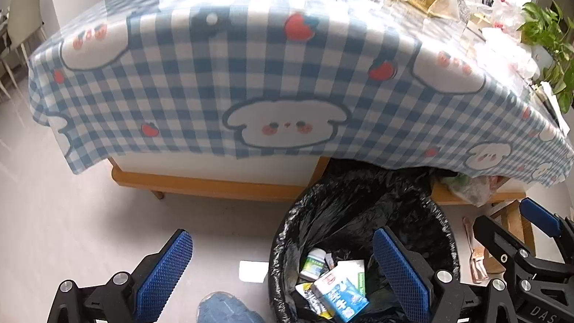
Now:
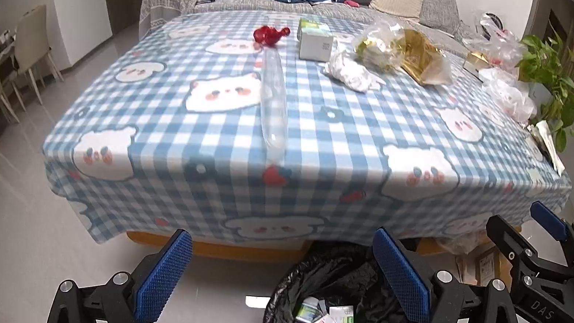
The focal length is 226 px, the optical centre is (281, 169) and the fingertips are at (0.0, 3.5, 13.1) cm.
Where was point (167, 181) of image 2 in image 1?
[166, 46]
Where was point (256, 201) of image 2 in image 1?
[272, 70]
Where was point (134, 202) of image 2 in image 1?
[121, 99]
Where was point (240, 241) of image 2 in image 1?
[242, 154]
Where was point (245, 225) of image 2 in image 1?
[253, 120]
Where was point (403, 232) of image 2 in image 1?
[428, 149]
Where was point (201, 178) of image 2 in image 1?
[209, 34]
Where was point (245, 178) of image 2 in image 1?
[263, 29]
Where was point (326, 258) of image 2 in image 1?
[342, 183]
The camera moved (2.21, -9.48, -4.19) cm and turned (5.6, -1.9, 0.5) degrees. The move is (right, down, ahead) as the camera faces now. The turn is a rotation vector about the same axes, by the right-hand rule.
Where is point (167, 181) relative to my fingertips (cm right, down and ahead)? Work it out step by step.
Same point in image 1: (166, 46)
Lens distortion: too large to triangulate
Estimated depth ≈ 19.9 cm
Right of the camera ≈ -11.1 cm
Down from the camera ≈ 1.1 cm
From the fingertips = (right, down, depth) − fingertips = (-11.1, 1.1, 19.9) − (0.0, 3.5, 13.1) = (-11.1, -2.4, 6.8) cm
Between the fingers? no
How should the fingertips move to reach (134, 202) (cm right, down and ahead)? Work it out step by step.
Same point in image 1: (121, 99)
Lens distortion: too large to triangulate
Estimated depth ≈ 23.7 cm
Right of the camera ≈ -18.4 cm
Down from the camera ≈ 4.0 cm
From the fingertips = (right, down, depth) − fingertips = (-18.4, 4.0, 23.7) − (0.0, 3.5, 13.1) = (-18.4, 0.5, 10.6) cm
Between the fingers? no
